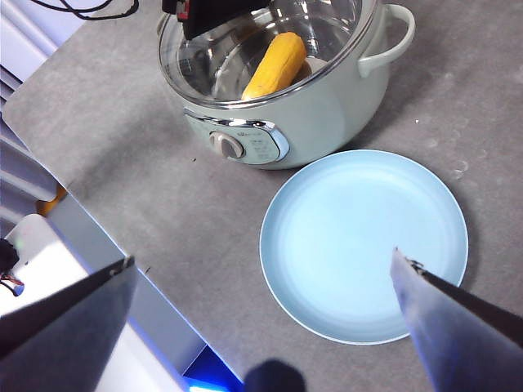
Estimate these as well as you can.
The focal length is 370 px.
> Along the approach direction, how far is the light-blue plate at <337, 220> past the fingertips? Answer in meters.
0.249
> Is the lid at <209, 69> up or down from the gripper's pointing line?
up
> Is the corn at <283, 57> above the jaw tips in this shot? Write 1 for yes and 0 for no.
1
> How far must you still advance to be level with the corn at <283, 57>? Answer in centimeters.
32.5
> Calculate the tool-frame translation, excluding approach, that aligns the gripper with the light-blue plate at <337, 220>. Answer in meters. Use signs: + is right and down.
+0.076, +0.099
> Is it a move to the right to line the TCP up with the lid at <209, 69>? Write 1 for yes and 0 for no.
0
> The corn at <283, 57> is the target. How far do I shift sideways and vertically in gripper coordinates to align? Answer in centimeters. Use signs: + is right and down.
+1.9, -6.6
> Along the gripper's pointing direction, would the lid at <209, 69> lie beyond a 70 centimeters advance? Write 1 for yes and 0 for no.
0
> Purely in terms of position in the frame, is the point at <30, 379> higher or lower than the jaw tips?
lower
